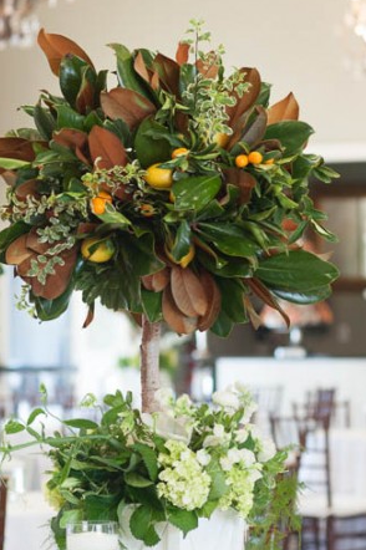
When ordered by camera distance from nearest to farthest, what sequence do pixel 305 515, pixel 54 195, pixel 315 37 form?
1. pixel 54 195
2. pixel 305 515
3. pixel 315 37

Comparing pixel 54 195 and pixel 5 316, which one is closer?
pixel 54 195

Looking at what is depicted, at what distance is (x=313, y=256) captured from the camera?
3.26 meters

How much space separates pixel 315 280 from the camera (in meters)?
3.23

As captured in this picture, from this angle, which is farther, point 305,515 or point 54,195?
point 305,515

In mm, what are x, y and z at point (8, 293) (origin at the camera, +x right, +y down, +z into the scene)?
(-1461, 151, 13824)

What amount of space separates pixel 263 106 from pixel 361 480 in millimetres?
5612

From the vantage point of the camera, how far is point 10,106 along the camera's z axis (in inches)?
528

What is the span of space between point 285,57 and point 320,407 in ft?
9.31

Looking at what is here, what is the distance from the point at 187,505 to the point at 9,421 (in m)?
0.38

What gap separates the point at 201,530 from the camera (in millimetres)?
3220

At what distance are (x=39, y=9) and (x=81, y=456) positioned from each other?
10.3 metres

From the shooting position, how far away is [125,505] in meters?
3.19

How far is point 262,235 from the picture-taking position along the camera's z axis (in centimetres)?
311

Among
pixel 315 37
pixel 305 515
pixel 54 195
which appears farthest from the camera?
pixel 315 37

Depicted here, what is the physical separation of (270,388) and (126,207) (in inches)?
351

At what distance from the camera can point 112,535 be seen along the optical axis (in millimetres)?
3101

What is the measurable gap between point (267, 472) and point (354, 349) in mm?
10388

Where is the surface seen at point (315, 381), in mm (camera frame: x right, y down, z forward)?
(975, 783, 12144)

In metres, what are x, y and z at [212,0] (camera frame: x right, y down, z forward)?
(0.22, -2.11, 12.69)

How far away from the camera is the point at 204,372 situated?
524 inches

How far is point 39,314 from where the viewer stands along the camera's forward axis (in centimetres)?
330

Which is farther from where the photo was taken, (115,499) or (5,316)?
(5,316)
